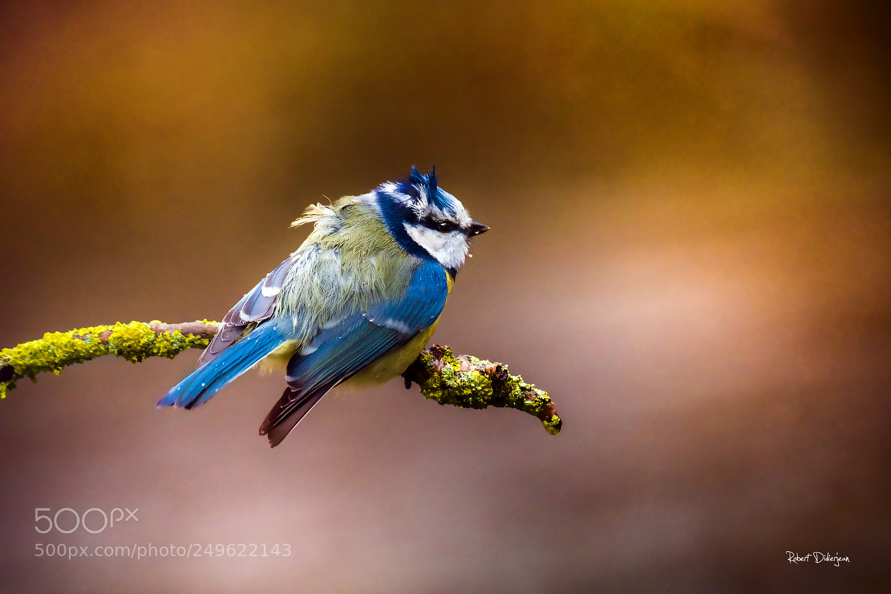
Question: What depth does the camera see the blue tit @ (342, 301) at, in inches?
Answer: 7.9 in.

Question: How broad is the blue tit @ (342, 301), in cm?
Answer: 5.1 cm.

